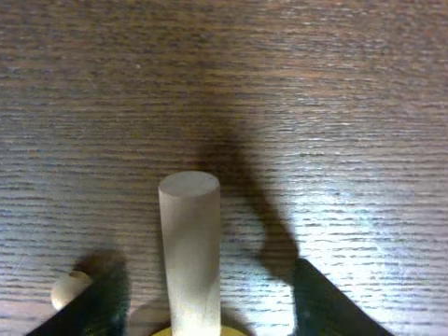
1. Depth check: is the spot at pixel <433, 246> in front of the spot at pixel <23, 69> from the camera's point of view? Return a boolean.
false
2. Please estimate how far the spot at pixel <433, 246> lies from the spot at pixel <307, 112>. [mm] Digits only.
63
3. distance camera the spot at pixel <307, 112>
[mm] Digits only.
85
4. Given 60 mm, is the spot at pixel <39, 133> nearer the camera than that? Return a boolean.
false
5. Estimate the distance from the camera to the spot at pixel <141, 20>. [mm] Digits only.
74
